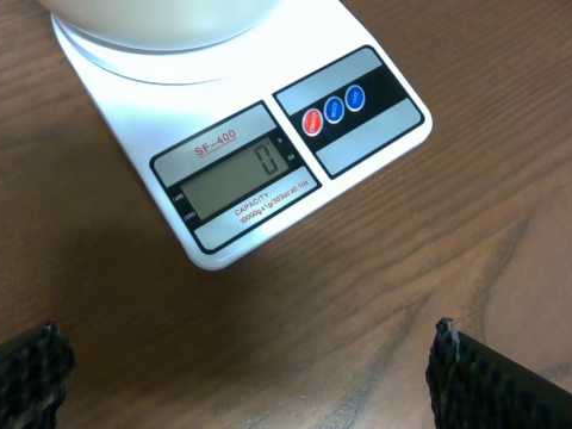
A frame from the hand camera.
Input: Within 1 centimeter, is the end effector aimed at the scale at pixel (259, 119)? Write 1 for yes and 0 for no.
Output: 0
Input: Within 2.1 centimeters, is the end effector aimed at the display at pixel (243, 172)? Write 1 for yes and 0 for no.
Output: 1
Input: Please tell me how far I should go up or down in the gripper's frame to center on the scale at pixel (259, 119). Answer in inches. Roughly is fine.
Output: up 1 inch
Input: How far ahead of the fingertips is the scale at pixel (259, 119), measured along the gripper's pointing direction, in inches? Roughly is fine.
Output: 5 inches
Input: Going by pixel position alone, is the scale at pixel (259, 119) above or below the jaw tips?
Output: above
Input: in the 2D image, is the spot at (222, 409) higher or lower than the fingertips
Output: lower
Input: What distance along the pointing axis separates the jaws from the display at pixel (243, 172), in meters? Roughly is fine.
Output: 0.11 meters
